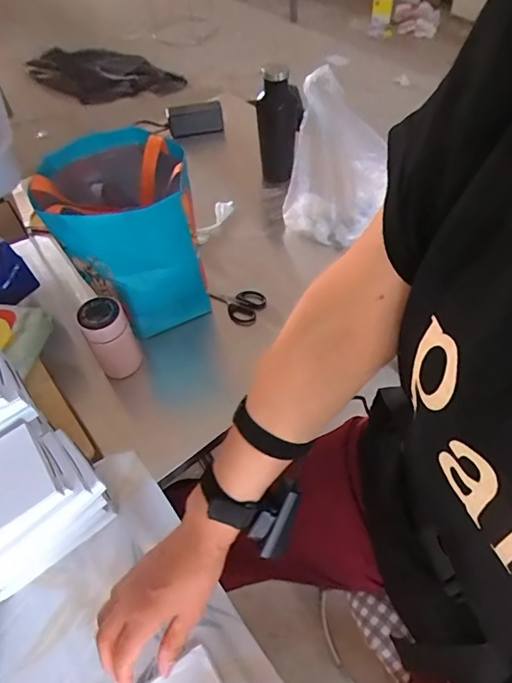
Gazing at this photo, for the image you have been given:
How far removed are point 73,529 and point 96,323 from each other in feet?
0.88

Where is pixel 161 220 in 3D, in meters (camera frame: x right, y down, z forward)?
(-0.125, -0.159, 0.616)

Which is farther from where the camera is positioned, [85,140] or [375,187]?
[375,187]

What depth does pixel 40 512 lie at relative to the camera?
445 mm

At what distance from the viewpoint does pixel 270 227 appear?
98.6 centimetres

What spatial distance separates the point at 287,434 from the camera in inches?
16.08

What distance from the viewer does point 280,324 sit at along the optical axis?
2.980ft

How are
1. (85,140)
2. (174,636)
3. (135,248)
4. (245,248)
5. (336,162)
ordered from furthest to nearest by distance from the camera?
(245,248) → (336,162) → (85,140) → (135,248) → (174,636)

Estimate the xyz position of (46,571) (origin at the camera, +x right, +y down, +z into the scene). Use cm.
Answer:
(-23.6, 25.8, 52.7)

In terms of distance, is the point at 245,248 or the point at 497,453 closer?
the point at 497,453

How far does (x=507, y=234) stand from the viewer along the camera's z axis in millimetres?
218

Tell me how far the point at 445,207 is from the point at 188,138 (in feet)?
3.39

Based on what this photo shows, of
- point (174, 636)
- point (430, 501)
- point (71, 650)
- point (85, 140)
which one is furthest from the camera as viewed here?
point (85, 140)

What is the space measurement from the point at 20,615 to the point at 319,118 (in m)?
0.84

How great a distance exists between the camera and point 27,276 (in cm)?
76.7

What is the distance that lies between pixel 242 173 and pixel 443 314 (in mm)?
1090

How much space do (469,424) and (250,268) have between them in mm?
659

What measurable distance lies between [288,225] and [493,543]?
0.74 m

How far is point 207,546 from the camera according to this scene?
0.42 metres

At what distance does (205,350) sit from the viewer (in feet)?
2.88

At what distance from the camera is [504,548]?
253 mm

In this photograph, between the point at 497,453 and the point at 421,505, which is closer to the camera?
the point at 497,453

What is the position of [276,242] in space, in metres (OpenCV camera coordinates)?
(0.041, -0.195, 0.919)
